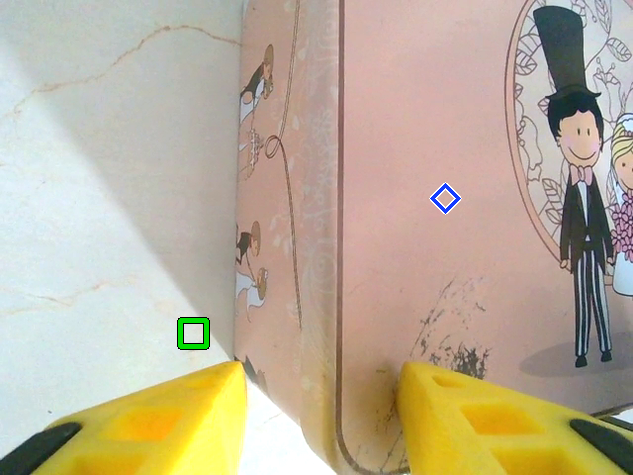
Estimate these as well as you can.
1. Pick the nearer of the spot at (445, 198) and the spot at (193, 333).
The spot at (445, 198) is nearer.
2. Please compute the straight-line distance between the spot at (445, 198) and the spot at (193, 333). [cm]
Close to 10.9 centimetres.
